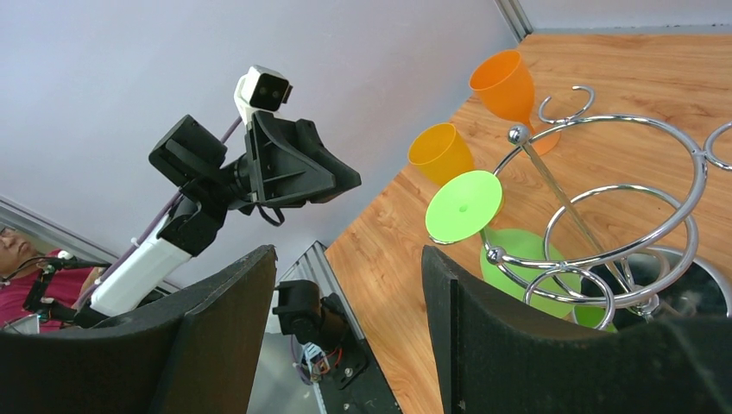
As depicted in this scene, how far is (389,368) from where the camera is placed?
1.879 ft

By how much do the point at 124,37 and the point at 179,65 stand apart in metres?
0.096

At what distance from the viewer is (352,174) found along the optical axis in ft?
1.248

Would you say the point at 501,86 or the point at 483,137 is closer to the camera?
the point at 501,86

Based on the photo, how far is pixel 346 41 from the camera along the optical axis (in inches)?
30.83

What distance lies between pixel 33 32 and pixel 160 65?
188mm

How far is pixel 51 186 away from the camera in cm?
71.1

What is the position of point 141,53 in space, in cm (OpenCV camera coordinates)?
(-40.5, -27.6, 67.3)

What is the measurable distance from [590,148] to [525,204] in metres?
0.127

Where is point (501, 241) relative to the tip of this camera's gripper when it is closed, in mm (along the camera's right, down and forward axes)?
(134, 14, 194)

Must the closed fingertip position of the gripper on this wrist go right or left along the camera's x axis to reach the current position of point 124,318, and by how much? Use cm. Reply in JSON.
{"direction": "left", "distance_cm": 4.4}

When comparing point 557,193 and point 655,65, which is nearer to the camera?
point 557,193

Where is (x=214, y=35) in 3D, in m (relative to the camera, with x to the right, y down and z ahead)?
(-0.281, -0.321, 0.701)

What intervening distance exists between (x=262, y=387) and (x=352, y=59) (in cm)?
71.1

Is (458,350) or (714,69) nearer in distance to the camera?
(458,350)

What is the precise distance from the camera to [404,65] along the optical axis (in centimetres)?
84.3

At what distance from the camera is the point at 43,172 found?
0.697 m

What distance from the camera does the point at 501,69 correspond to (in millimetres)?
586

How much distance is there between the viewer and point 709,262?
0.369 m

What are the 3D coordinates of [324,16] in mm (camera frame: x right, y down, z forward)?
(-78, -382, 750)

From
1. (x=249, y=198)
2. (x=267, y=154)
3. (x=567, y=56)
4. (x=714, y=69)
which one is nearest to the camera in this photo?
(x=267, y=154)

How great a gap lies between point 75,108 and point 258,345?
0.771m

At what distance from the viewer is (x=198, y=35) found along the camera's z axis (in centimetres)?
69.2

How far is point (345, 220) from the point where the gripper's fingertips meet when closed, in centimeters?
80.5

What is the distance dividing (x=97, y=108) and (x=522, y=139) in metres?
0.760

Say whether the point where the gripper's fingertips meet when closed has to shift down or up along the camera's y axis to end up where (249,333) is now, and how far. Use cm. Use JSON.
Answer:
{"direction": "down", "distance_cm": 2.0}

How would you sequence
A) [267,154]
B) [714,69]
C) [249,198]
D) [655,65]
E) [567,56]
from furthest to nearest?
1. [567,56]
2. [655,65]
3. [714,69]
4. [249,198]
5. [267,154]
